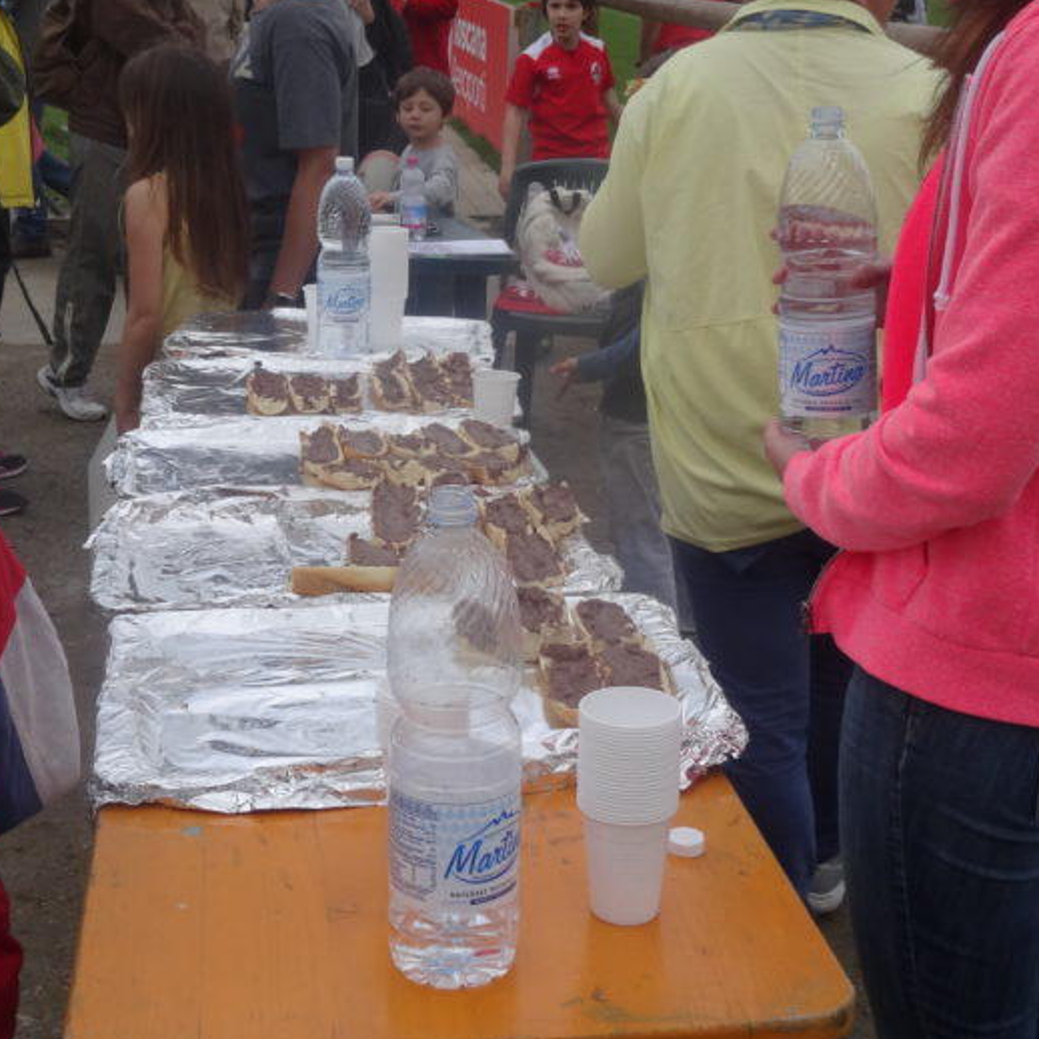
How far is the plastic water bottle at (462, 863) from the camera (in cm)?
166.4
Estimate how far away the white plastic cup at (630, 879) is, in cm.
181.3
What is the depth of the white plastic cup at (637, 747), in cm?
177.5
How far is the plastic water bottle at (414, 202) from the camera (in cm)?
650.4
